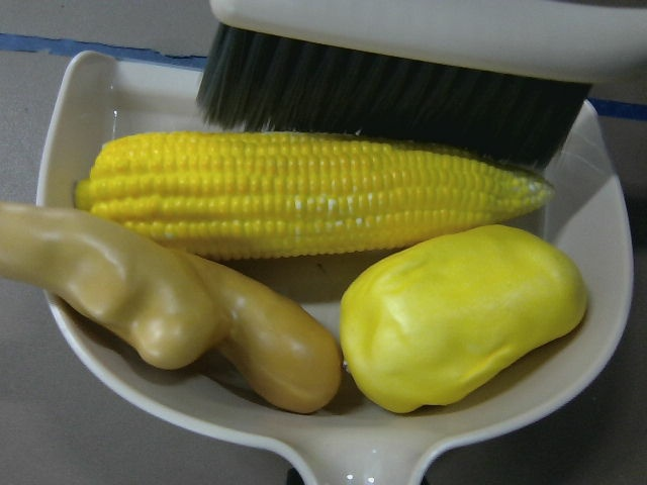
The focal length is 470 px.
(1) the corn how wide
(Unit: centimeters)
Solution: 4.5 centimeters
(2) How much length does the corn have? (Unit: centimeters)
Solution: 18.6 centimeters
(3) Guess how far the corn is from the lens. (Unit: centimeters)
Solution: 16.7 centimeters
